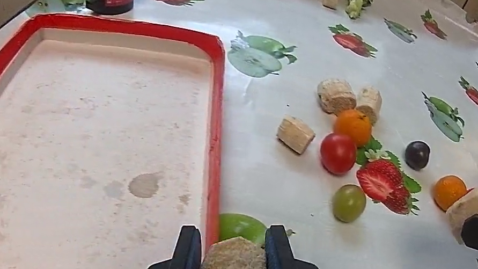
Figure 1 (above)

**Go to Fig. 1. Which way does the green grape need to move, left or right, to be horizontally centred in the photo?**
left

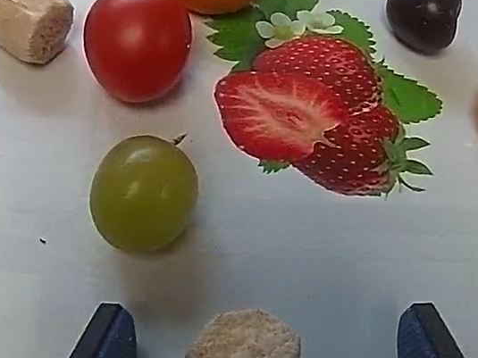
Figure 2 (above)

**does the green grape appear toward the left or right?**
left

